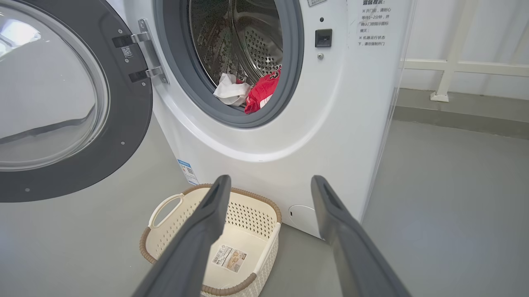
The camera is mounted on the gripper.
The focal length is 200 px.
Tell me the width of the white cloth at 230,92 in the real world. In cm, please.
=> 7.4 centimeters
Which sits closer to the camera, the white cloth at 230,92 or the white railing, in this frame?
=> the white cloth
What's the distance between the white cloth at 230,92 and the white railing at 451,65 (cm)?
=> 82.5 centimeters
